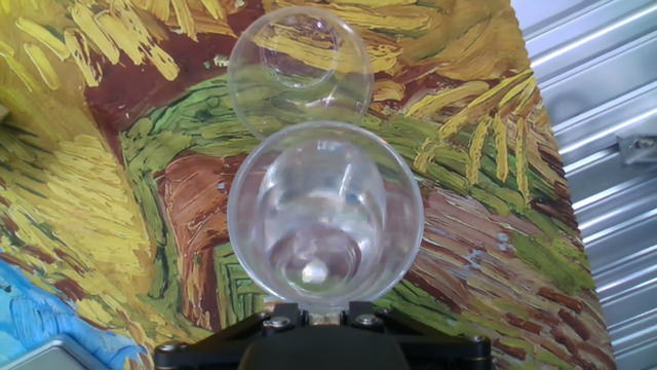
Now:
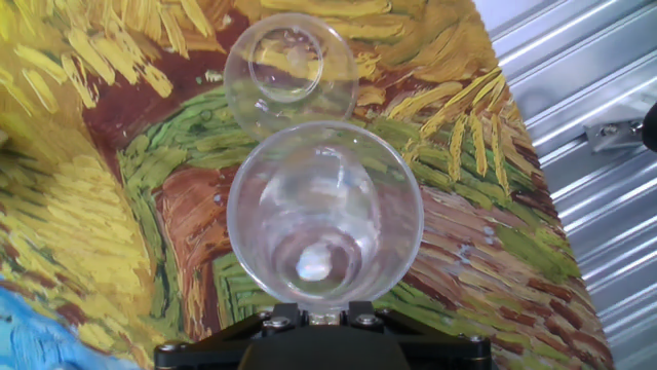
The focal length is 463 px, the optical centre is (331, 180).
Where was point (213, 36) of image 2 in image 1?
[223, 19]
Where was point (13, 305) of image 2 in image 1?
[12, 277]
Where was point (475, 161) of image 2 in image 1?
[496, 166]
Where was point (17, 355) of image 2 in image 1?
[16, 323]
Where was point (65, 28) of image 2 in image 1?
[68, 3]
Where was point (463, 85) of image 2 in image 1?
[490, 86]
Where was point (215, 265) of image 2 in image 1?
[215, 252]
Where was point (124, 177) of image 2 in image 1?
[126, 159]
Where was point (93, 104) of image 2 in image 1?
[96, 83]
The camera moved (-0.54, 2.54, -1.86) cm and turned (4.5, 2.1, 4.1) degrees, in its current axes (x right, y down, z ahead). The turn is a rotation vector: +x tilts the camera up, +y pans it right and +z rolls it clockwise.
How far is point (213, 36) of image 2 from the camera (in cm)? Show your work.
Match in image 1: (223, 19)
Lens distortion: small
Without the rotation = (223, 19) rotated by (-4.5, -2.1, -4.1) degrees = (198, 66)
Shift in y = 66 - 36 = 30 px
Pixels from centre = 66 - 180 = -114 px
Depth = (focal length * move down - pixels from centre * move ahead) / shift = (463 * 2.54 - (-114) * (-1.86)) / 30 = (1176.02 - 212.04) / 30 = 963.98 / 30 = 32.1 cm
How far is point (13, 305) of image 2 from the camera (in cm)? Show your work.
Match in image 1: (12, 277)
Lens distortion: small
Without the rotation = (12, 277) rotated by (-4.5, -2.1, -4.1) degrees = (-12, 343)
Shift in y = 343 - 305 = 38 px
Pixels from centre = 343 - 180 = 163 px
Depth = (focal length * move down - pixels from centre * move ahead) / shift = (463 * 2.54 - 163 * (-1.86)) / 38 = (1176.02 - (-303.18)) / 38 = 1479.2 / 38 = 38.9 cm
